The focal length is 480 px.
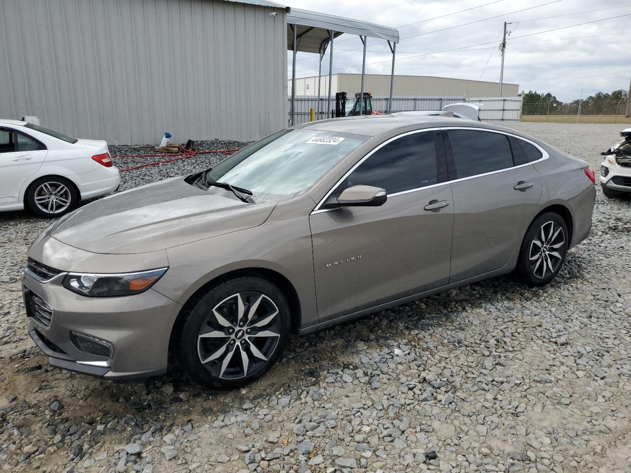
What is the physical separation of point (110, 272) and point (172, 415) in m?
0.93

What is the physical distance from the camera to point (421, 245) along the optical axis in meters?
3.57

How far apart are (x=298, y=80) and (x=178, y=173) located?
48.5 meters

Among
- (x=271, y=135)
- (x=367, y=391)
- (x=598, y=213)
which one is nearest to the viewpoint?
(x=367, y=391)

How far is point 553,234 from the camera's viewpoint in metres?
4.48

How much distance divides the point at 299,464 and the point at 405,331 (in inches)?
64.0

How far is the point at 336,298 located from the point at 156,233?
1.24 meters

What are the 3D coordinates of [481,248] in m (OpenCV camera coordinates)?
(1.37, 0.10, 3.96)

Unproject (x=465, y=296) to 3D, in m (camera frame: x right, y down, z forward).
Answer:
(1.40, 0.56, 4.50)

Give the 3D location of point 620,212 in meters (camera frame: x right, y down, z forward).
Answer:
(5.07, -0.41, 8.00)

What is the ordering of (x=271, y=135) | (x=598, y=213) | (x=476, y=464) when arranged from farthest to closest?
(x=598, y=213), (x=271, y=135), (x=476, y=464)

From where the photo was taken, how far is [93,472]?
2393 mm

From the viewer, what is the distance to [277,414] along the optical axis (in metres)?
2.83

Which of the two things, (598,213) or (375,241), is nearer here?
(375,241)

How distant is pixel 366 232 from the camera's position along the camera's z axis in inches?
129

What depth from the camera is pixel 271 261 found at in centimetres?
289

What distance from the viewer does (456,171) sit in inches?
150

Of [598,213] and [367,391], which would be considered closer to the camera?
[367,391]

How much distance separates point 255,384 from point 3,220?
19.8ft

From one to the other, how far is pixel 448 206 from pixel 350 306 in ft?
3.61

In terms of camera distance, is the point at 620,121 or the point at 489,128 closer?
the point at 489,128

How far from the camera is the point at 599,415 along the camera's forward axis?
2828 millimetres

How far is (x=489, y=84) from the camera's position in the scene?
71.8 m
